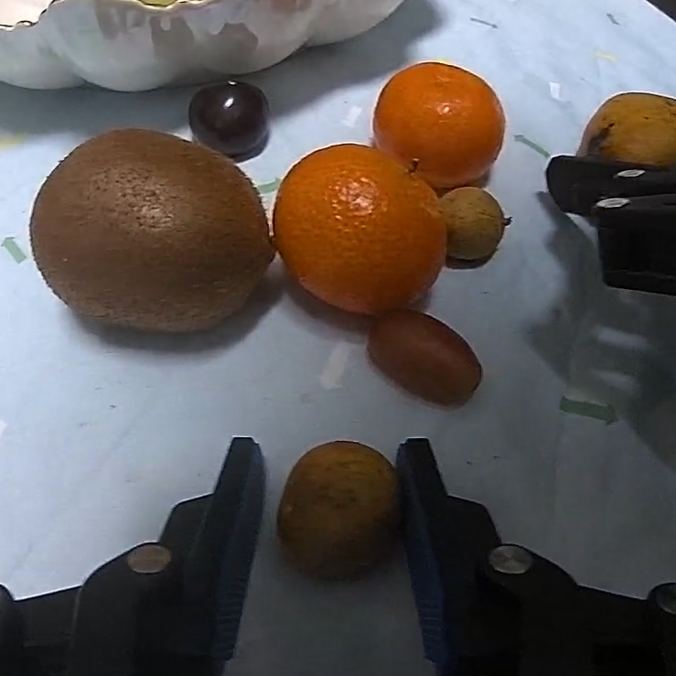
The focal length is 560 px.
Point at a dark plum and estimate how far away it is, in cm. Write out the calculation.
Position in the image: (227, 116)
Edges: (188, 122), (269, 122)
Size in the image = 269 - 188 = 81 px
Actual size ~ 2.9 cm
Distance = focal length * actual size / size in the image = 560 * 2.9 / 81 = 20.0 cm
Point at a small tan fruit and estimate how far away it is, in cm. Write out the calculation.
Position in the image: (468, 224)
Edges: (470, 187), (481, 265)
Size in the image = sqrt((481 - 470)**2 + (265 - 187)**2) = 79 px
Actual size ~ 2.3 cm
Distance = focal length * actual size / size in the image = 560 * 2.3 / 79 = 16.3 cm
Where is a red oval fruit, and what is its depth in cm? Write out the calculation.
Position in the image: (425, 358)
Edges: (371, 322), (475, 391)
Size in the image = sqrt((475 - 371)**2 + (391 - 322)**2) = 125 px
Actual size ~ 3.1 cm
Distance = focal length * actual size / size in the image = 560 * 3.1 / 125 = 13.9 cm
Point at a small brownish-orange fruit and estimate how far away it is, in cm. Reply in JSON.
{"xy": [338, 509], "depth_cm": 10.0}
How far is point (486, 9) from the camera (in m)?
0.276
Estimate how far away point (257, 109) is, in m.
0.188
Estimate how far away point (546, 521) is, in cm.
11.8
